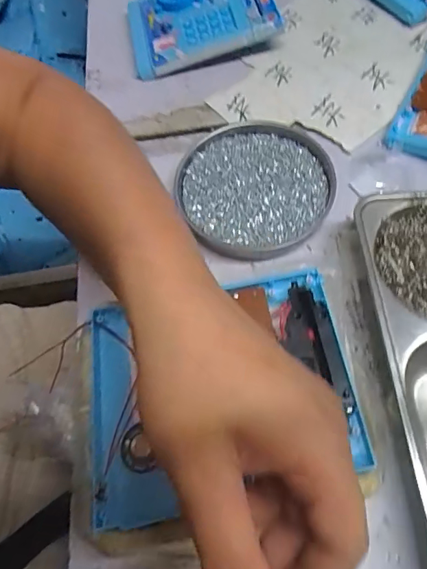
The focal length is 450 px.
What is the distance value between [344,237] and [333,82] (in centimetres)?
18.6

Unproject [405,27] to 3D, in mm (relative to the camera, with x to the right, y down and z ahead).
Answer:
(220, -295, 467)

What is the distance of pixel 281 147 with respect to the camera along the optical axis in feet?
1.335

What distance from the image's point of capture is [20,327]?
0.483 m

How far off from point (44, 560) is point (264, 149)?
1.211 ft

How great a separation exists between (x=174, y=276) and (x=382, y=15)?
1.557ft

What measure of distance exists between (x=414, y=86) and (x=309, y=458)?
39.8 centimetres

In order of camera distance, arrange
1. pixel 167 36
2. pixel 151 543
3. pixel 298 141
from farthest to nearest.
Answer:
1. pixel 167 36
2. pixel 298 141
3. pixel 151 543

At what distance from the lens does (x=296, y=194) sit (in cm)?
38.8

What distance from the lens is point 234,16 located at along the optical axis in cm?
45.4

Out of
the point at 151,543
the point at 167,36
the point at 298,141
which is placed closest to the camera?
the point at 151,543

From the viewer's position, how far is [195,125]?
0.441 metres

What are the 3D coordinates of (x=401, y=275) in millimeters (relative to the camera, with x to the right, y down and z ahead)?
(136, -8, 315)

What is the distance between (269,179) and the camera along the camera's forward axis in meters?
0.402

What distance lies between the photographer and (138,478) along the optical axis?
0.287 metres

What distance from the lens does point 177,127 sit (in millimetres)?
449

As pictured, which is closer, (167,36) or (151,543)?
(151,543)

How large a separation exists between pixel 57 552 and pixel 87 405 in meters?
0.139

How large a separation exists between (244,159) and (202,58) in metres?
0.136

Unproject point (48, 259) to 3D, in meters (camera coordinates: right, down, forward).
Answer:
(-0.257, -0.048, 0.741)

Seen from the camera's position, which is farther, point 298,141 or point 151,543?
point 298,141

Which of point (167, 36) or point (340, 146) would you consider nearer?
point (340, 146)

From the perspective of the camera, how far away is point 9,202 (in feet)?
2.331
